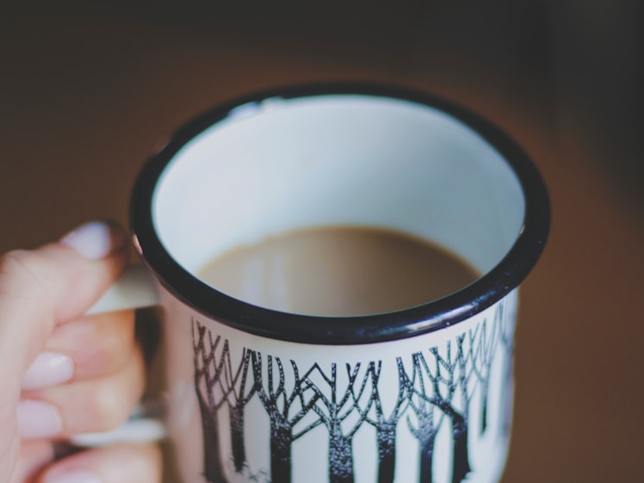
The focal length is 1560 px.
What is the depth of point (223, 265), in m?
0.379
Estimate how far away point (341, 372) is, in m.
0.305
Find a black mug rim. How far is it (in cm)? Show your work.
Position in the image: (345, 324)
Endpoints: (137, 242), (546, 234)
Span in the image = √((546 - 137)² + (242 - 234)²) = 409 px
Physical span ≈ 8.2 cm
Distance from the camera = focal length × physical span / span in the image = 1560 × 8.2 / 409 = 31.3 cm
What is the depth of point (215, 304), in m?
0.306
